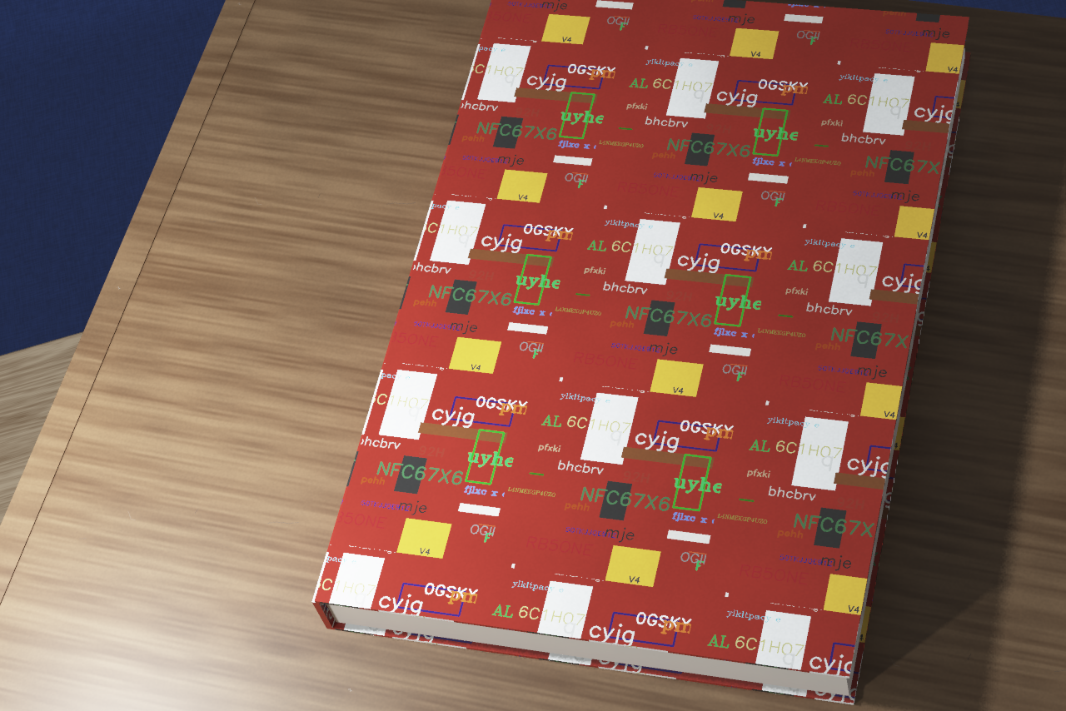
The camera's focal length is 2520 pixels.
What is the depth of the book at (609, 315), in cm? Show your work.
Real size ≈ 15.1 cm
Endpoints: (408, 279), (913, 370)
Size in pixels = sqrt((913 - 408)^2 + (370 - 279)^2) = 513 px
Depth = focal length * real size / size in pixels = 2520 * 15.1 / 513 = 74.2 cm
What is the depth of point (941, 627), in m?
0.685
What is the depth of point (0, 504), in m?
1.251
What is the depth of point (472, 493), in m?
0.710
